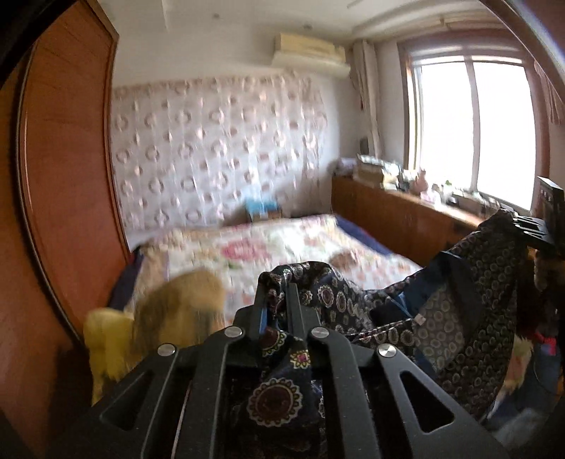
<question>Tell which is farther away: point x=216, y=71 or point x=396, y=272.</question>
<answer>Of point x=216, y=71 and point x=396, y=272, the camera is farther from point x=216, y=71.</answer>
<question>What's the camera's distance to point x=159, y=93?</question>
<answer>From the viewpoint of this photo, point x=159, y=93 is 147 centimeters away.</answer>
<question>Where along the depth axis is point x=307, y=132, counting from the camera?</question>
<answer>In this image, the depth of point x=307, y=132 is roughly 210 centimeters.</answer>
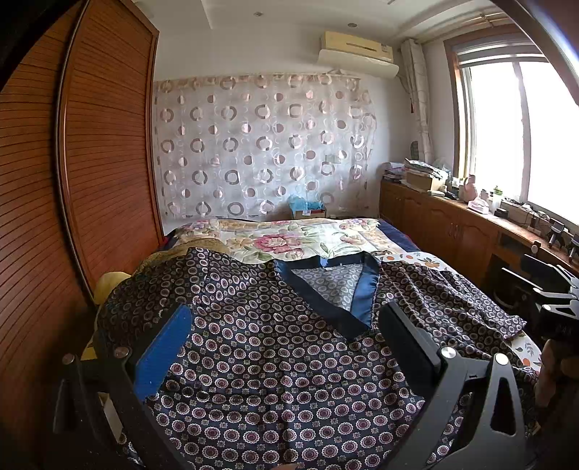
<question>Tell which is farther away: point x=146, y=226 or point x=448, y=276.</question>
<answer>Of point x=146, y=226 and point x=448, y=276, the camera is farther from point x=146, y=226.</answer>
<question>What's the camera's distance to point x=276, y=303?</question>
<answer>From the viewpoint of this photo, point x=276, y=303 is 36 centimeters away.</answer>
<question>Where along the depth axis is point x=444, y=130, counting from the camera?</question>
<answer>In this image, the depth of point x=444, y=130 is roughly 154 centimeters.</answer>
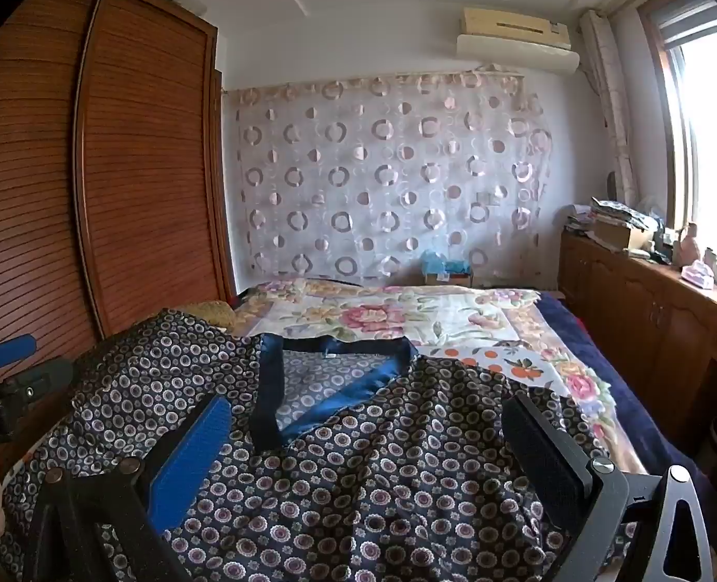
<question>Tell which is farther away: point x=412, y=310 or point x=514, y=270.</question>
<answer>Of point x=412, y=310 and point x=514, y=270, the camera is farther from point x=514, y=270.</answer>
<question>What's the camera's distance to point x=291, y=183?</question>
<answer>From the viewpoint of this photo, point x=291, y=183 is 218 centimeters away.</answer>
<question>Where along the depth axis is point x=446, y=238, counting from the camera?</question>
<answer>In this image, the depth of point x=446, y=238 is roughly 214 centimeters.</answer>
